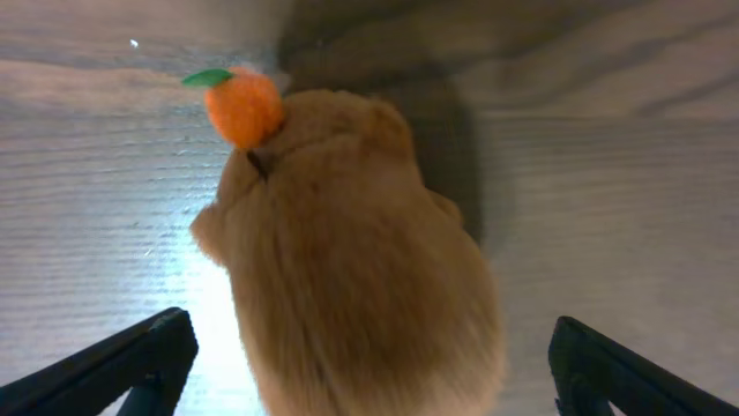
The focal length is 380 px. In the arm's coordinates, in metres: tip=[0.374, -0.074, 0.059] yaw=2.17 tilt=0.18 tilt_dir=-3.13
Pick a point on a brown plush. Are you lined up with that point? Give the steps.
Brown plush: at (344, 249)
Spot straight below the gripper: (365, 344)
Offset right in the image ≈ -0.004 m
Offset up in the image ≈ 0.024 m
Image right, in the arm's axes = (cos(yaw), sin(yaw)) = (cos(2.17), sin(2.17)) = (-0.564, 0.826)
Image up, in the arm's axes = (-sin(yaw), cos(yaw)) = (-0.826, -0.564)
Move = offset right × image right + offset up × image up = -0.004 × (-0.564, 0.826) + 0.024 × (-0.826, -0.564) = (-0.018, -0.017) m
New position = tip + move = (0.374, -0.074) + (-0.018, -0.017) = (0.356, -0.091) m
Distance to move = √((-0.018)² + (-0.017)²) = 0.025 m
Lined up (within 0.02 m)? 0.025 ≥ 0.02, so no
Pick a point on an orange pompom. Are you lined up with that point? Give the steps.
Orange pompom: at (243, 94)
Spot straight below the gripper: (365, 344)
Offset right in the image ≈ -0.030 m
Offset up in the image ≈ 0.061 m
Image right, in the arm's axes = (cos(yaw), sin(yaw)) = (cos(2.17), sin(2.17)) = (-0.564, 0.826)
Image up, in the arm's axes = (-sin(yaw), cos(yaw)) = (-0.826, -0.564)
Move = offset right × image right + offset up × image up = -0.030 × (-0.564, 0.826) + 0.061 × (-0.826, -0.564) = (-0.033, -0.059) m
New position = tip + move = (0.374, -0.074) + (-0.033, -0.059) = (0.341, -0.133) m
Distance to move = √((-0.033)² + (-0.059)²) = 0.068 m
Lined up (within 0.02 m)? 0.068 ≥ 0.02, so no
